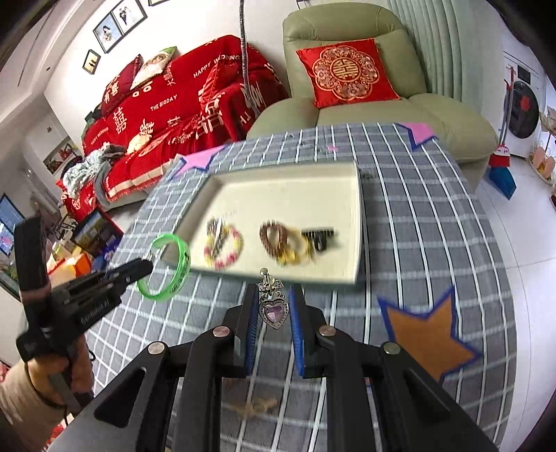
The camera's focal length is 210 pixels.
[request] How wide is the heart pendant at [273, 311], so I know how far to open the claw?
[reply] Approximately 0.017 m.
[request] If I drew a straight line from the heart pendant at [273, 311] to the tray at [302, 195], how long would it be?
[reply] 0.253 m or so.
